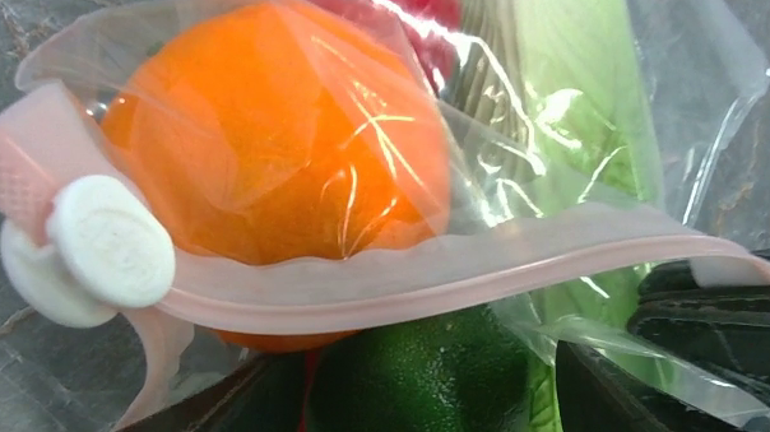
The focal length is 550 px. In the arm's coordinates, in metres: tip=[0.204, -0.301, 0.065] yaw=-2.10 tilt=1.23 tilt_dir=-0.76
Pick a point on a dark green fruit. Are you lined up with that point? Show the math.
Dark green fruit: at (416, 416)
Going straight down, the gripper lands at: (428, 352)
Gap right in the image ≈ -0.011 m
Gap up in the image ≈ -0.018 m
Image right, in the arm's axes = (cos(yaw), sin(yaw)) = (cos(-2.10), sin(-2.10)) = (-0.505, -0.863)
Image up, in the arm's axes = (-sin(yaw), cos(yaw)) = (0.863, -0.505)
Move = gap right · image right + gap up · image up = -0.011 · (-0.505, -0.863) + (-0.018) · (0.863, -0.505) = (-0.010, 0.019) m
Goal = tip + move = (0.204, -0.301) + (-0.010, 0.019) = (0.194, -0.282) m
Distance to move = √((-0.010)² + 0.019²) = 0.021 m
Lined up (within 0.02 m)? 0.021 ≥ 0.02, so no
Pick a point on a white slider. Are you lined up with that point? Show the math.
White slider: at (110, 244)
Going straight down, the gripper lands at: (428, 352)
Gap right in the image ≈ -0.077 m
Gap up in the image ≈ 0.006 m
Image right, in the arm's axes = (cos(yaw), sin(yaw)) = (cos(-2.10), sin(-2.10)) = (-0.505, -0.863)
Image up, in the arm's axes = (-sin(yaw), cos(yaw)) = (0.863, -0.505)
Move = gap right · image right + gap up · image up = -0.077 · (-0.505, -0.863) + 0.006 · (0.863, -0.505) = (0.044, 0.063) m
Goal = tip + move = (0.204, -0.301) + (0.044, 0.063) = (0.248, -0.238) m
Distance to move = √(0.044² + 0.063²) = 0.077 m
Lined up (within 0.02 m)? 0.077 ≥ 0.02, so no
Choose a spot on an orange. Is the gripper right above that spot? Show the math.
Orange: at (282, 130)
Going straight down, the gripper lands at: (428, 352)
Gap right in the image ≈ -0.053 m
Gap up in the image ≈ 0.031 m
Image right, in the arm's axes = (cos(yaw), sin(yaw)) = (cos(-2.10), sin(-2.10)) = (-0.505, -0.863)
Image up, in the arm's axes = (-sin(yaw), cos(yaw)) = (0.863, -0.505)
Move = gap right · image right + gap up · image up = -0.053 · (-0.505, -0.863) + 0.031 · (0.863, -0.505) = (0.054, 0.030) m
Goal = tip + move = (0.204, -0.301) + (0.054, 0.030) = (0.258, -0.271) m
Distance to move = √(0.054² + 0.030²) = 0.062 m
Lined up (within 0.02 m)? 0.062 ≥ 0.02, so no
